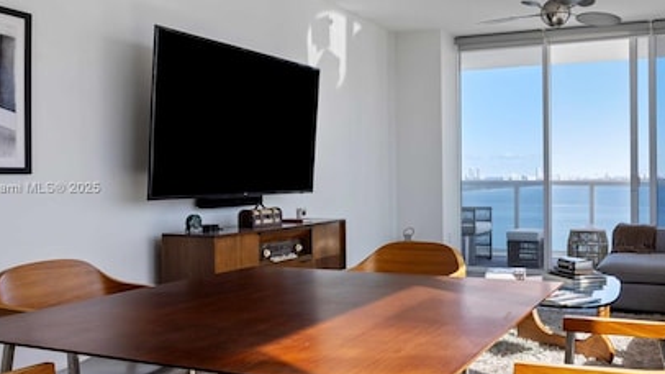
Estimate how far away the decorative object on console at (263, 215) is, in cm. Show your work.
Edge pixels: (237, 220), (282, 214)
True size ≈ 30.4 cm
Size in the image = √((282 − 237)² + (220 − 214)²) = 45 px
Focal length ≈ 640 px
Distance from the camera = focal length × true size / size in the image = 640 × 30.4 / 45 = 432.4 cm
